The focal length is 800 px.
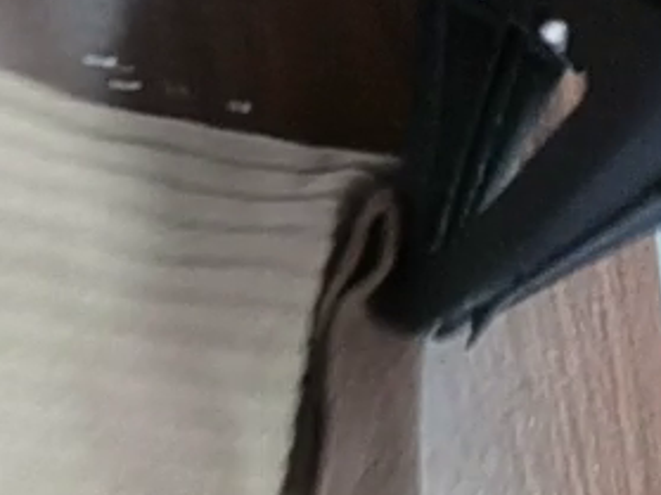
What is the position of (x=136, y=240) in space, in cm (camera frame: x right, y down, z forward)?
(-3.3, -0.1, 13.4)

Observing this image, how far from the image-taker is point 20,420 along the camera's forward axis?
121mm

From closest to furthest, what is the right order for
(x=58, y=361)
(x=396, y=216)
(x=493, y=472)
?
1. (x=58, y=361)
2. (x=396, y=216)
3. (x=493, y=472)

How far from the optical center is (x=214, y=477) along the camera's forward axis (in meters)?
0.139

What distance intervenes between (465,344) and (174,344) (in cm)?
6.6

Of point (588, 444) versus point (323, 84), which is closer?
point (323, 84)

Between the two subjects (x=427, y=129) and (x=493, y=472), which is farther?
(x=493, y=472)

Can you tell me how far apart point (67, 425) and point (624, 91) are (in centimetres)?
10.1

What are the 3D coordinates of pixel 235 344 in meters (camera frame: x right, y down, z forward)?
(-0.017, 0.017, 0.142)

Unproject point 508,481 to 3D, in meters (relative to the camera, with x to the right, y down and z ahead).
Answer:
(0.041, 0.054, 0.175)

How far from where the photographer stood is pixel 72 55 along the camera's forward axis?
12.9 centimetres

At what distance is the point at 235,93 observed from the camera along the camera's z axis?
0.145 m

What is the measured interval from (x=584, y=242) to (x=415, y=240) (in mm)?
32

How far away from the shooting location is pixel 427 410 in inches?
6.45

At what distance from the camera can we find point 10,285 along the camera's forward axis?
0.122m

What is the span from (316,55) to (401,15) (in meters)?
0.025

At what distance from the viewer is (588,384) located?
19.1 cm

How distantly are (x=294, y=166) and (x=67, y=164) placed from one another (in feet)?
0.141

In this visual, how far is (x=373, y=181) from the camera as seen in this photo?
0.507 ft

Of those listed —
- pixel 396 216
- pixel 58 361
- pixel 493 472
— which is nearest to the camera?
pixel 58 361

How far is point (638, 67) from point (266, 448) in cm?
9.2

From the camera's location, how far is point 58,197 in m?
0.127
